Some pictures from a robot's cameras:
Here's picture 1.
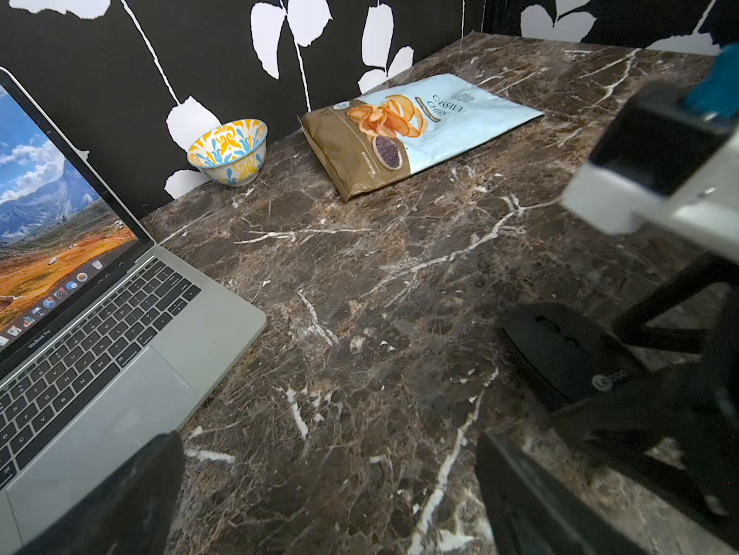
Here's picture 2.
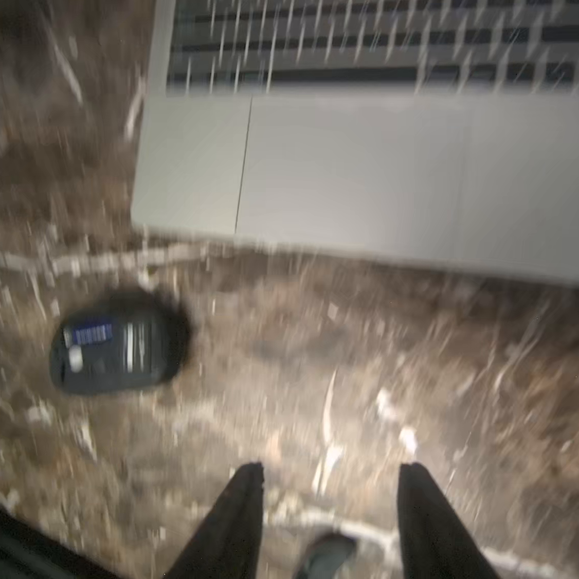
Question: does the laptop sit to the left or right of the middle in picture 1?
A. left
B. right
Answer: A

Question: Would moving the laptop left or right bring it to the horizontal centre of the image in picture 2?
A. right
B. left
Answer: B

